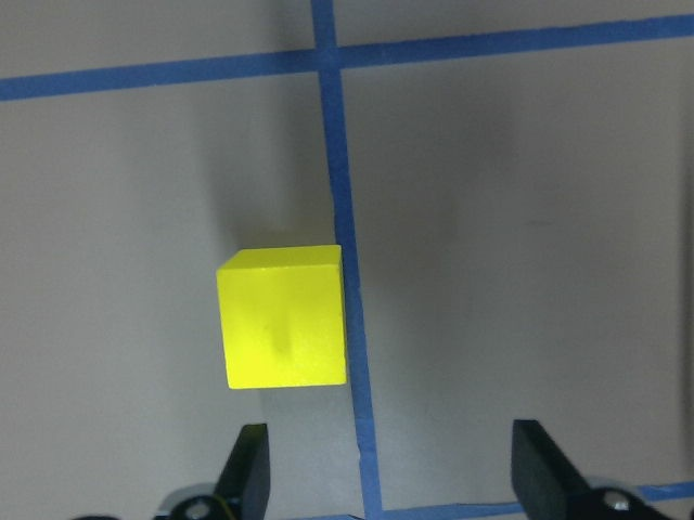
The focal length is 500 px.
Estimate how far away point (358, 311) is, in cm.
25.5
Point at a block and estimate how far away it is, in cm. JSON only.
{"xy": [280, 293], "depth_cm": 20.2}
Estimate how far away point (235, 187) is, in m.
0.243
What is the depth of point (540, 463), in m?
0.127
